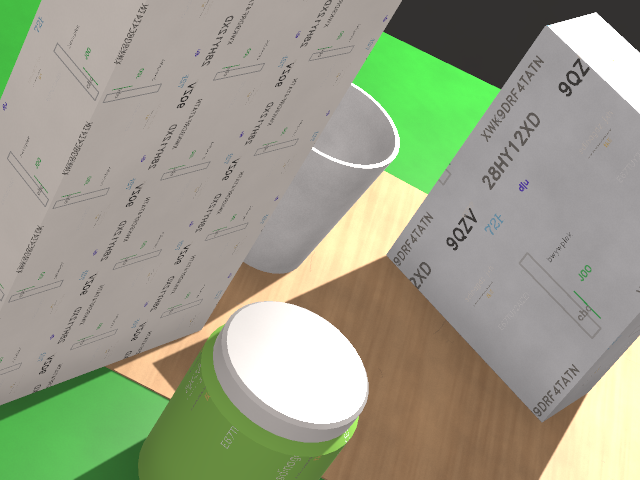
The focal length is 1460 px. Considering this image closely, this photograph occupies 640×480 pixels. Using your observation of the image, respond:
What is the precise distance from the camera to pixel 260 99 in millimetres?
707

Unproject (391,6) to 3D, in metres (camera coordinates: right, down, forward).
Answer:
(0.036, -0.116, 0.724)

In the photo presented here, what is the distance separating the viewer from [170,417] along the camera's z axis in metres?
0.754

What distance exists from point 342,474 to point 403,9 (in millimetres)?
719

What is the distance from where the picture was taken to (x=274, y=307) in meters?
0.754

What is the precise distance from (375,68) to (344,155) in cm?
24.9

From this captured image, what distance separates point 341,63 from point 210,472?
0.216 meters

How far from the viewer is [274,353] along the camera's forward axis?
0.730 metres

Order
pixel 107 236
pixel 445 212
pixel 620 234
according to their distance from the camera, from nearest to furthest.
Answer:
pixel 107 236 < pixel 620 234 < pixel 445 212

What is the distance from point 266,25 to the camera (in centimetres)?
65.6

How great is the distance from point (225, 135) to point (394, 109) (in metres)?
0.460

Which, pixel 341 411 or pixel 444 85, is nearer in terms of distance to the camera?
pixel 341 411

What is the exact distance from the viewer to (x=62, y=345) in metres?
0.770

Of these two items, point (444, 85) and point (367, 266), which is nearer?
point (367, 266)

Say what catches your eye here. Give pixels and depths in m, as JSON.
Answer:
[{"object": "box", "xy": [542, 219], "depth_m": 0.926}]

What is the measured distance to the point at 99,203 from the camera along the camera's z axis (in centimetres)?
67.9

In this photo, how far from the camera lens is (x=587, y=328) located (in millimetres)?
925

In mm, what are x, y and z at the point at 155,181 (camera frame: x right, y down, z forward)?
(-79, -28, 699)
